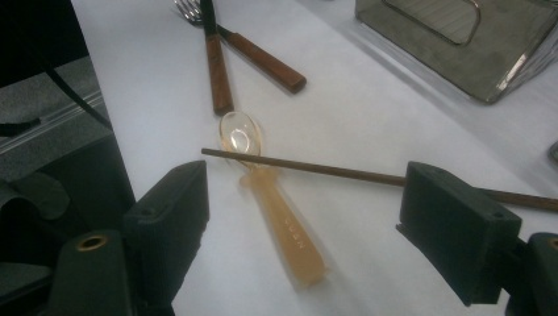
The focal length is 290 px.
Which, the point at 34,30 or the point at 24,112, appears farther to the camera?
the point at 24,112

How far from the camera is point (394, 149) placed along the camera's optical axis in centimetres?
19.7

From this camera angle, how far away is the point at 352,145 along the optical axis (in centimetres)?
20.4

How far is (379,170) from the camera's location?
19.1 cm

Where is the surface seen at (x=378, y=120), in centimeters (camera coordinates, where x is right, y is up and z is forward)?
(7.4, 2.8, 21.2)

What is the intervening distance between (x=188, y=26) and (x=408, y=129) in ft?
0.810

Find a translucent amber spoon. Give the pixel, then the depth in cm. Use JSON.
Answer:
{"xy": [277, 211], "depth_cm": 18.0}

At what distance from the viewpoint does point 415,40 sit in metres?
0.226

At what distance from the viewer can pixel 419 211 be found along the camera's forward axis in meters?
0.087

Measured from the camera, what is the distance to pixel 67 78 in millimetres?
1312

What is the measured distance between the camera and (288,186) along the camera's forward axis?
19.3cm

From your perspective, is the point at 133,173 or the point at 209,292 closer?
the point at 209,292

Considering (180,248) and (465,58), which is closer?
(180,248)

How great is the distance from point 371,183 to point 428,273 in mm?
60

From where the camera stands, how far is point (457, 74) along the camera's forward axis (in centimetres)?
20.9

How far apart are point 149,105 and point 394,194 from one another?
21.1cm

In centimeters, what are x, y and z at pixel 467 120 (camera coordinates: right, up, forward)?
(13.4, 2.7, 20.2)

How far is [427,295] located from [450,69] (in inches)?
6.28
